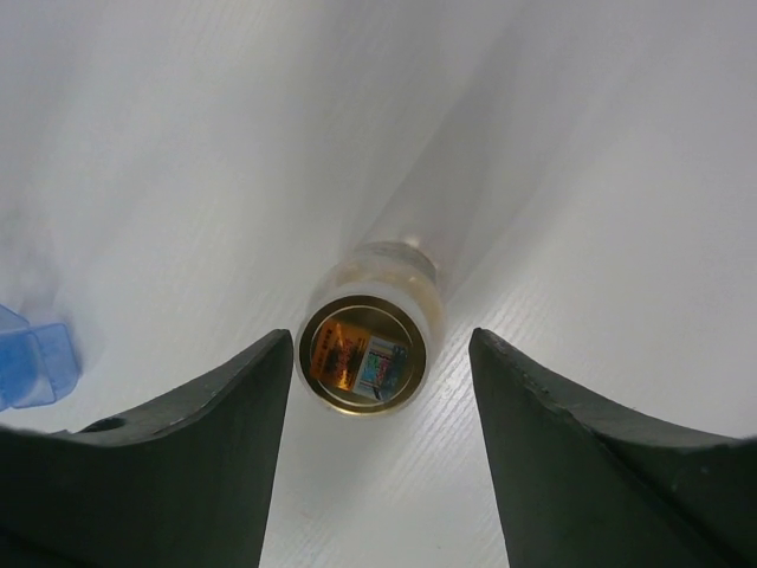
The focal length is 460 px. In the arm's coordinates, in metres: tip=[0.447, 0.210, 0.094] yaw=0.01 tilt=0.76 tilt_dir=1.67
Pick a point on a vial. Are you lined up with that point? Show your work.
Vial: pixel (376, 297)
Where the gripper would land if lowered vertically: (380, 339)
Error right in the picture ≈ 0.001 m
Error up in the picture ≈ 0.016 m
Picture right, in the arm's axes = (cos(yaw), sin(yaw)) = (cos(0.01), sin(0.01)) = (1.000, 0.010)
Picture up, in the arm's axes = (-sin(yaw), cos(yaw)) = (-0.010, 1.000)
Move = error right × picture right + error up × picture up = 0.001 × (1.000, 0.010) + 0.016 × (-0.010, 1.000) = (0.001, 0.016) m
Goal = tip + move = (0.447, 0.210) + (0.001, 0.016) = (0.448, 0.226) m
Distance to move = √(0.001² + 0.016²) = 0.016 m
Lined up (within 0.02 m)? 0.016 < 0.02, so yes
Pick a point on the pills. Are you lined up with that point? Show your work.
Pills: pixel (341, 353)
Where the gripper would land if lowered vertically: (380, 339)
Error right in the picture ≈ -0.010 m
Error up in the picture ≈ 0.000 m
Picture right, in the arm's axes = (cos(yaw), sin(yaw)) = (cos(0.01), sin(0.01)) = (1.000, 0.010)
Picture up, in the arm's axes = (-sin(yaw), cos(yaw)) = (-0.010, 1.000)
Move = error right × picture right + error up × picture up = -0.010 × (1.000, 0.010) + 0.000 × (-0.010, 1.000) = (-0.010, 0.000) m
Goal = tip + move = (0.447, 0.210) + (-0.010, 0.000) = (0.437, 0.210) m
Distance to move = √((-0.010)² + 0.000²) = 0.010 m
Lined up (within 0.02 m)? 0.010 < 0.02, so yes
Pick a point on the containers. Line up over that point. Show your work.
Containers: pixel (30, 361)
Where the gripper would land if lowered vertically: (380, 339)
Error right in the picture ≈ -0.181 m
Error up in the picture ≈ -0.029 m
Picture right, in the arm's axes = (cos(yaw), sin(yaw)) = (cos(0.01), sin(0.01)) = (1.000, 0.010)
Picture up, in the arm's axes = (-sin(yaw), cos(yaw)) = (-0.010, 1.000)
Move = error right × picture right + error up × picture up = -0.181 × (1.000, 0.010) + (-0.029) × (-0.010, 1.000) = (-0.181, -0.031) m
Goal = tip + move = (0.447, 0.210) + (-0.181, -0.031) = (0.266, 0.179) m
Distance to move = √((-0.181)² + (-0.031)²) = 0.184 m
Lined up already (within 0.02 m)? 0.184 ≥ 0.02, so no
